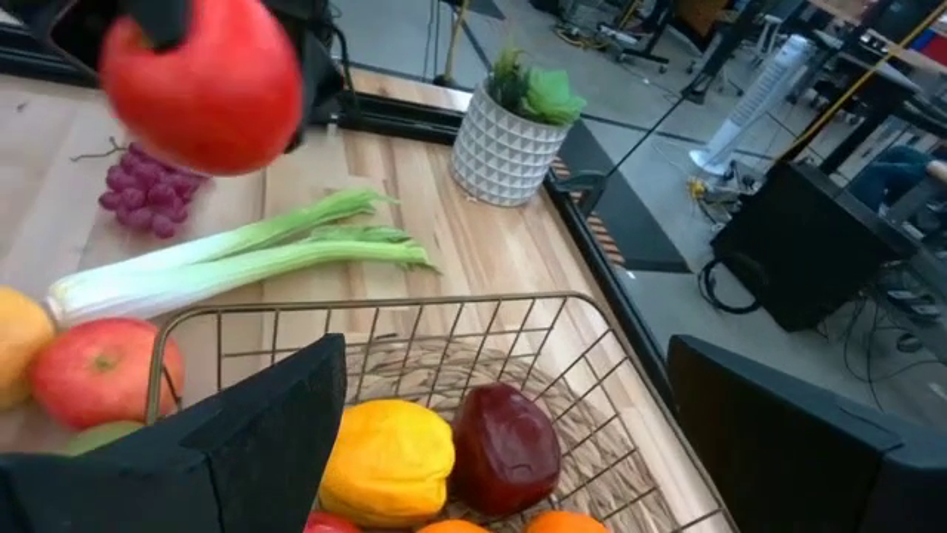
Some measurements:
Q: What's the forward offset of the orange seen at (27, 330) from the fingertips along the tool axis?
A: 0.151 meters
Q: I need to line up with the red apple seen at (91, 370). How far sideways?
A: Left 0.227 meters
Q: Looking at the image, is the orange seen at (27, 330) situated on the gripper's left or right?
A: Left
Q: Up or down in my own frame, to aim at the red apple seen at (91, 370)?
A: Down
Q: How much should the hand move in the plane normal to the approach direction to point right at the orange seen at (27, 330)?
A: Left 0.270 meters, down 0.076 meters
